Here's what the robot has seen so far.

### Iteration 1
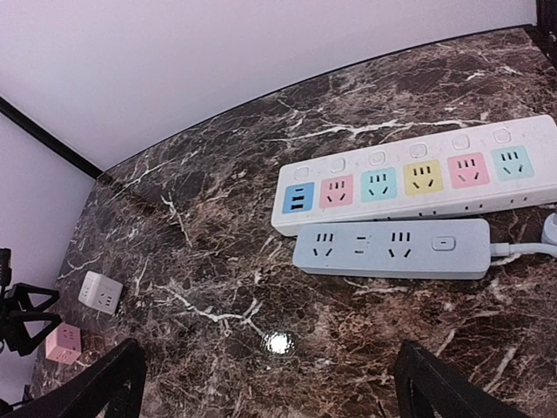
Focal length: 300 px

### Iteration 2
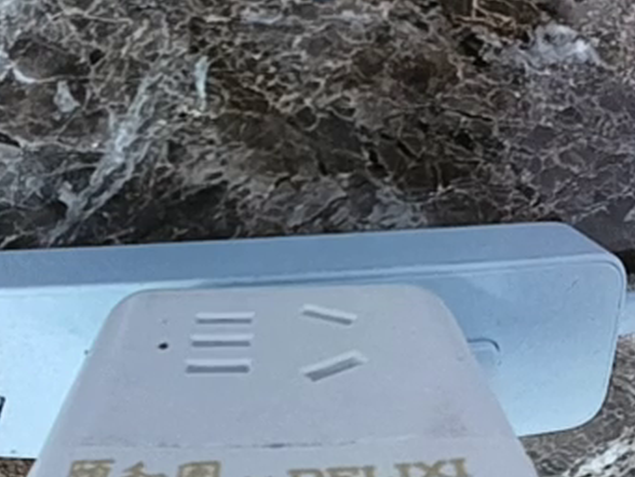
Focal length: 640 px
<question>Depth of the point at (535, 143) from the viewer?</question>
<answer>The depth is 0.140 m.</answer>
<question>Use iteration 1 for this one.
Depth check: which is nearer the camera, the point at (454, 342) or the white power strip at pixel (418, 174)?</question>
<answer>The point at (454, 342), by the look of it.</answer>
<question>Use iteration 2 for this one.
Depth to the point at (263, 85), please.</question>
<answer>Approximately 0.132 m.</answer>
